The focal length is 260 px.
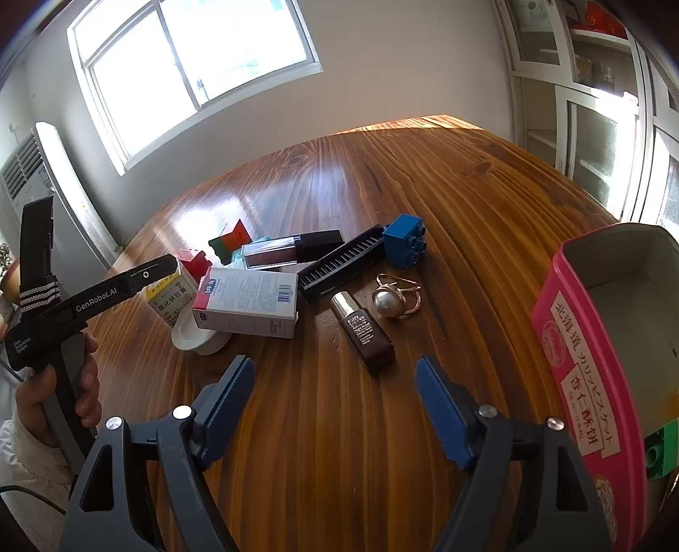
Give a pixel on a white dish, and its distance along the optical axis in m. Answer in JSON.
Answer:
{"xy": [197, 336], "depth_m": 0.191}

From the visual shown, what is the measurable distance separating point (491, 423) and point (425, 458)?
65mm

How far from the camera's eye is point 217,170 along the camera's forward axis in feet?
3.879

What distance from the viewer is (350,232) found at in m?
0.267

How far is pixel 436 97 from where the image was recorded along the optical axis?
93.0 cm

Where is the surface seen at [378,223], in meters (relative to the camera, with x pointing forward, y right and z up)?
(0.265, 0.046, 0.070)

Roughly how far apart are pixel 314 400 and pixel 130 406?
19.8cm

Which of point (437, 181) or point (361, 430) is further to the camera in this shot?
point (437, 181)

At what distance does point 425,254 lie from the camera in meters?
0.213

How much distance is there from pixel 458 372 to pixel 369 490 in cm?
8.4

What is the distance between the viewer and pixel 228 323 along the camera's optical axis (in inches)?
6.94

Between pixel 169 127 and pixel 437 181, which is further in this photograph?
pixel 169 127

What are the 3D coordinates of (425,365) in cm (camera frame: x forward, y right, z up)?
(10.2, 3.8, -3.2)

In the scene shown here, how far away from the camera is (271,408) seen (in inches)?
6.09

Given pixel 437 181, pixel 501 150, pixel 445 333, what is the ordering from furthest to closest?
pixel 501 150 > pixel 437 181 > pixel 445 333

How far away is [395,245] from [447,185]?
0.532 ft

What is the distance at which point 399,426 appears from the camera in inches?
4.98

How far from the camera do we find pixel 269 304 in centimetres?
17.8
